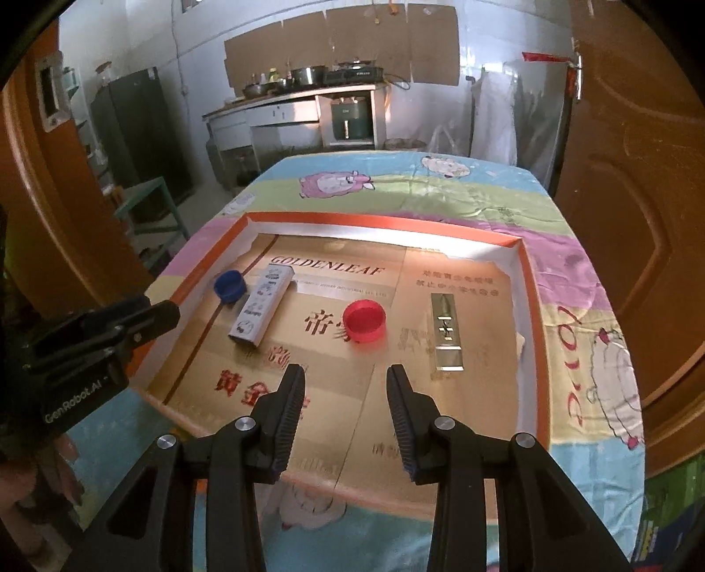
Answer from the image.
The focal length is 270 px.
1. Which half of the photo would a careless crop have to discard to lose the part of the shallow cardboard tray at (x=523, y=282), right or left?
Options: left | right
right
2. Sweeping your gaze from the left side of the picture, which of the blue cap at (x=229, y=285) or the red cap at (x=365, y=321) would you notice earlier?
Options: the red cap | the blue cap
the blue cap
